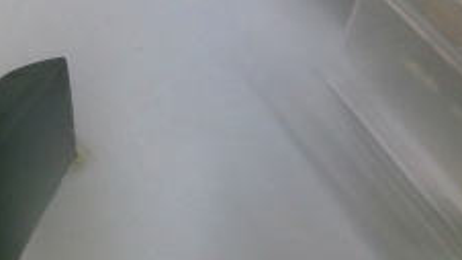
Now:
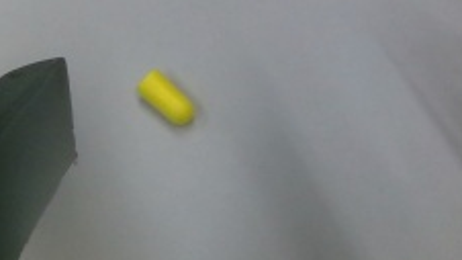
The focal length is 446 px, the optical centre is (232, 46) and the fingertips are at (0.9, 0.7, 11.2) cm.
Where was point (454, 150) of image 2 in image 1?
[312, 165]
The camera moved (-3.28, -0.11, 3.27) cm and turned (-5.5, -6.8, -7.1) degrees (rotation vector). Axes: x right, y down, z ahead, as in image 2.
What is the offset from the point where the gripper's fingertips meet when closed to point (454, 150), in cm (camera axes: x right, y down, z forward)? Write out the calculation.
In image 1: (312, 165)
Lens distortion: small
With the camera's turn undone = (312, 165) rotated by (5.5, 6.8, 7.1) degrees = (353, 135)
Parallax in x = 353 - 454 = -101 px
Pixels from centre = 353 - 232 = 121 px
Depth = (focal length * move right - pixels from centre * move ahead) / parallax = (446 * (-3.28) - 121 * 3.27) / (-101) = (-1462.88 - 395.67) / (-101) = -1858.55 / (-101) = 18.4 cm
Right of the camera = (x - centre x) * depth / focal length = (454 - 232) * 18.4 / 446 = 9.2 cm
Down from the camera = (y - centre y) * depth / focal length = (150 - 46) * 18.4 / 446 = 4.3 cm
From the fingertips = (right, down, depth) - fingertips = (9.2, 4.3, 18.4) - (0.9, 0.7, 11.2) = (8.3, 3.6, 7.2) cm
Would the fingertips close on that exact spot? no
